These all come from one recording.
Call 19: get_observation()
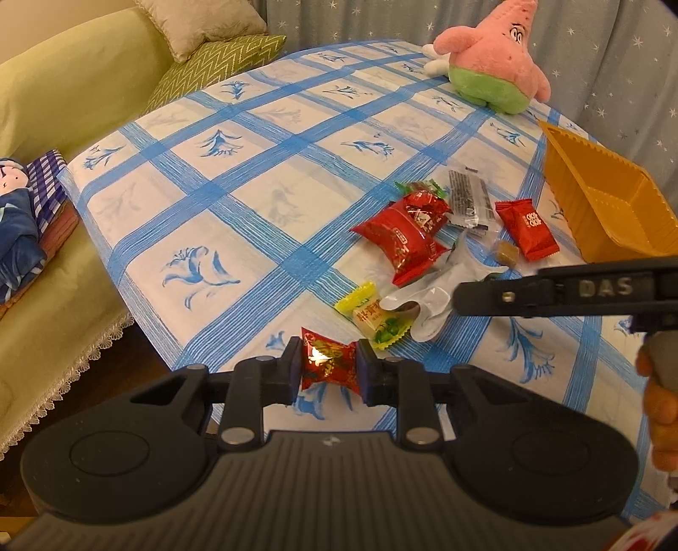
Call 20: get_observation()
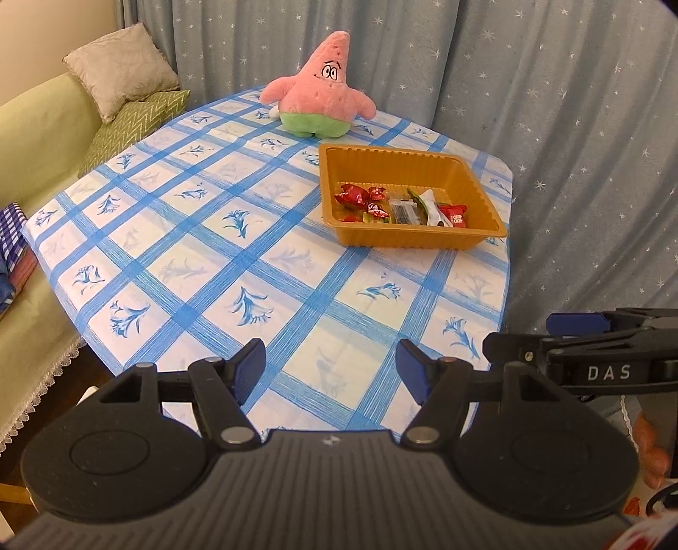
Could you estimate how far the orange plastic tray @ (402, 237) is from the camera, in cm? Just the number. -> 42.7
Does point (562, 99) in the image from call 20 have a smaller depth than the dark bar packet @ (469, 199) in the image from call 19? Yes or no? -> no
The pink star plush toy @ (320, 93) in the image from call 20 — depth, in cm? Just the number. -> 56.3
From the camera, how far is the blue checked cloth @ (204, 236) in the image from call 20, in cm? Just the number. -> 43.4
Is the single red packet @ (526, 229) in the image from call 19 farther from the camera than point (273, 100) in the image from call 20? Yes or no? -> no
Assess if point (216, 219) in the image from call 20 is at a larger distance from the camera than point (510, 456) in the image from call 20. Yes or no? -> yes
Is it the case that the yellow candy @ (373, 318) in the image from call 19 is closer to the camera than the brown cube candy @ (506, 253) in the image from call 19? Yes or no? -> yes
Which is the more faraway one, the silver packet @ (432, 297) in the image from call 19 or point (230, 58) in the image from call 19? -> point (230, 58) in the image from call 19
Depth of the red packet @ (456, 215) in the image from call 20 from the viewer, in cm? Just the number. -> 47.7
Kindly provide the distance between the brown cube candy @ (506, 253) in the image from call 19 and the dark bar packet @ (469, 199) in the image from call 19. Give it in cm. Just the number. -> 6.0
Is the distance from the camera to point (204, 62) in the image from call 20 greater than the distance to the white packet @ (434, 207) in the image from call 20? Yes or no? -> yes
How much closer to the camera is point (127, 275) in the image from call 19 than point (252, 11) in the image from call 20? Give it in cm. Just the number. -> 58.9
